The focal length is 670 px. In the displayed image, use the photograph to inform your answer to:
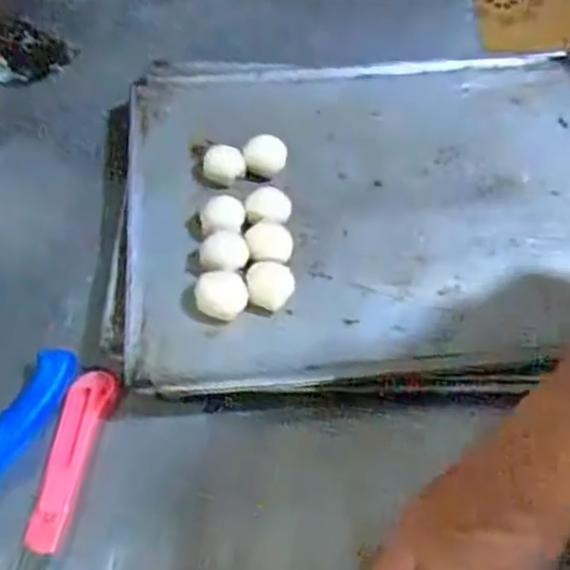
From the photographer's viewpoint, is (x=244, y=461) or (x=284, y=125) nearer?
(x=244, y=461)

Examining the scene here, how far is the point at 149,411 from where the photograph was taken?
1.720ft

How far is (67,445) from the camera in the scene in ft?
1.661

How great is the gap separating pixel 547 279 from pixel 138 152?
1.215 ft

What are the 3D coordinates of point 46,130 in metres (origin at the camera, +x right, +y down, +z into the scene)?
(-0.258, -0.168, 0.730)

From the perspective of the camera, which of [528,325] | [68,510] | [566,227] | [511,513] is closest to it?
[511,513]

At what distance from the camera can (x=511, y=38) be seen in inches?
82.88

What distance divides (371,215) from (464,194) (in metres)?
0.088

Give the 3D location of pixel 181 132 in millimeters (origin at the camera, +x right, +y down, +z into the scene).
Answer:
(-96, -142, 624)

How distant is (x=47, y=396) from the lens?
1.699 feet

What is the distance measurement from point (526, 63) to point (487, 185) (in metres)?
0.161

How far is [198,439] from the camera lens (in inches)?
20.87

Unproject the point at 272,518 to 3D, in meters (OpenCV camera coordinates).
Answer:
(-0.010, 0.184, 0.533)

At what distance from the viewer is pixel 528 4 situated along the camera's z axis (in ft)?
6.731

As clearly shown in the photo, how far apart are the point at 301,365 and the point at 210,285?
0.308ft

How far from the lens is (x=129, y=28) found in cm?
80.7

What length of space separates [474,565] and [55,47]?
0.638m

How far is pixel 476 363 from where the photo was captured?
51.0cm

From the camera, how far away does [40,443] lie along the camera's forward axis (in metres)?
0.505

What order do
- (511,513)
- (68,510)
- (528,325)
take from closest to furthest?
1. (511,513)
2. (68,510)
3. (528,325)

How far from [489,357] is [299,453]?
16.8 cm

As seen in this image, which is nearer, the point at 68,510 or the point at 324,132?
the point at 68,510

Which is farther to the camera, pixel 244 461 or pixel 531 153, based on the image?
pixel 531 153
